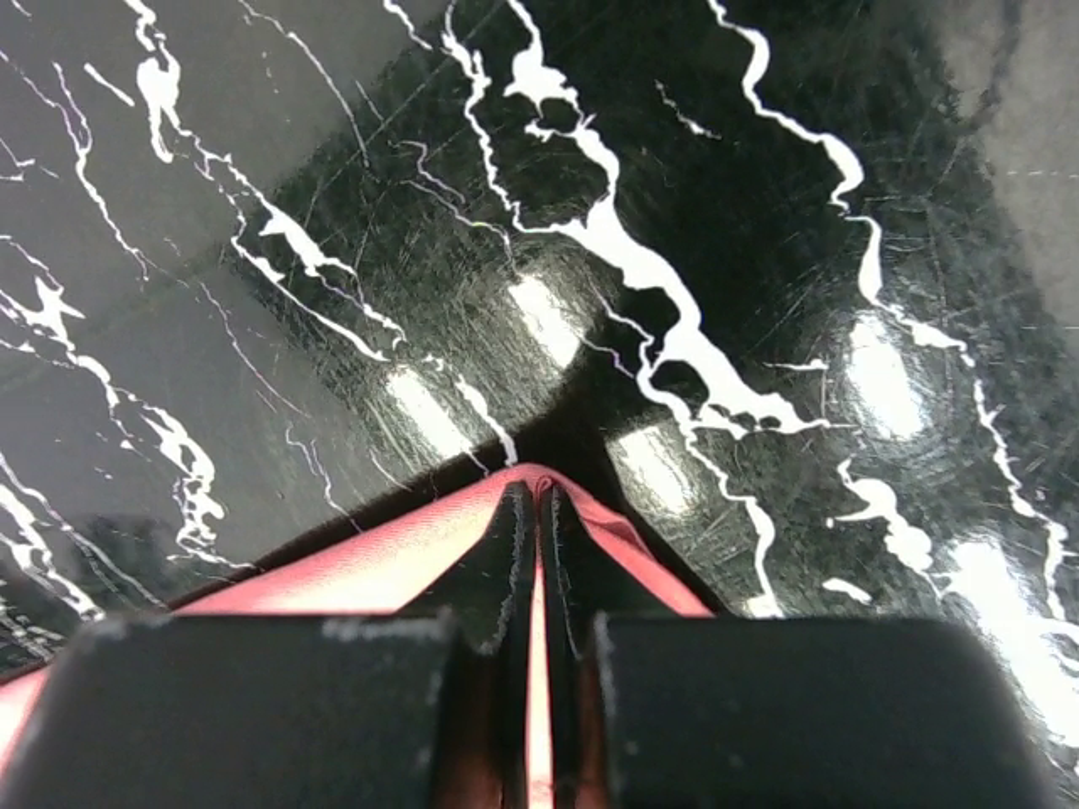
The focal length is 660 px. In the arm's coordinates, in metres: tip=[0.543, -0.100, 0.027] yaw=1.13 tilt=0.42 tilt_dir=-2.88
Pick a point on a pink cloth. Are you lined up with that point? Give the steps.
Pink cloth: pixel (380, 568)
Where the gripper would land: (555, 462)
Error right in the image ≈ -0.049 m
Error up in the image ≈ -0.042 m
Image right, in the arm's axes = (cos(yaw), sin(yaw)) = (cos(1.13), sin(1.13)) = (0.427, 0.904)
Image up, in the arm's axes = (-sin(yaw), cos(yaw)) = (-0.904, 0.427)
Move = error right * image right + error up * image up = -0.049 * (0.427, 0.904) + (-0.042) * (-0.904, 0.427) = (0.017, -0.062) m
Target = tip + move = (0.543, -0.100) + (0.017, -0.062) = (0.560, -0.162) m
Length of the move = sqrt(0.017^2 + (-0.062)^2) = 0.064 m
Lined up (within 0.02 m)? 0.064 >= 0.02, so no
